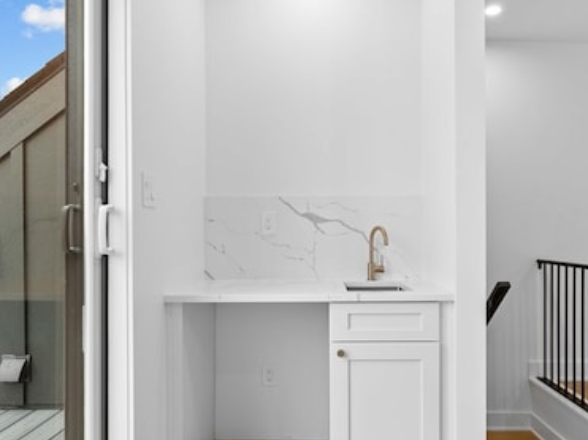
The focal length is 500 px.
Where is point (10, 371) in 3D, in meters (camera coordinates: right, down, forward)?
(-0.69, 0.37, 1.25)

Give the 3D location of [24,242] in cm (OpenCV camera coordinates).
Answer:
(-69, 6, 132)

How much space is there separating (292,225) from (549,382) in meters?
2.17

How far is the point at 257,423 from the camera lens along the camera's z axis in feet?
8.81

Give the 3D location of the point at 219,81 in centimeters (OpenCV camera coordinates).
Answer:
(-40, -75, 274)

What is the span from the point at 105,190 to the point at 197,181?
913 mm

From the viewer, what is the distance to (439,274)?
222 cm

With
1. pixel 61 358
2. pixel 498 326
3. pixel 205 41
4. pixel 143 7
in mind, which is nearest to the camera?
pixel 61 358

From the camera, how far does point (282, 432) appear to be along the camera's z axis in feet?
8.77

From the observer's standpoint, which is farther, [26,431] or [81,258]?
[81,258]

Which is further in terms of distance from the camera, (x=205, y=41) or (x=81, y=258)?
(x=205, y=41)

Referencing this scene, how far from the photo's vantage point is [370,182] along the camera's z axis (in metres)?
2.70

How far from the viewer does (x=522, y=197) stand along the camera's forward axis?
3.58 meters

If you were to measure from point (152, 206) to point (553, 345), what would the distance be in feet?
9.92

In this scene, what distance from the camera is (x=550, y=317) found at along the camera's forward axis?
345cm

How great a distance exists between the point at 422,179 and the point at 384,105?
0.45 m

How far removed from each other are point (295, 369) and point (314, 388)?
0.14m

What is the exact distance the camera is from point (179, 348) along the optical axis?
2.06m

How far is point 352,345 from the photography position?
204 centimetres

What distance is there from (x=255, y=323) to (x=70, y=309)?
1283 mm

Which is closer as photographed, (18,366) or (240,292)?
(18,366)

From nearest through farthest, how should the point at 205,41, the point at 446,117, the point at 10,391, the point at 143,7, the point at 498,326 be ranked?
1. the point at 10,391
2. the point at 143,7
3. the point at 446,117
4. the point at 205,41
5. the point at 498,326

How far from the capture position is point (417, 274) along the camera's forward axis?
2.61 meters
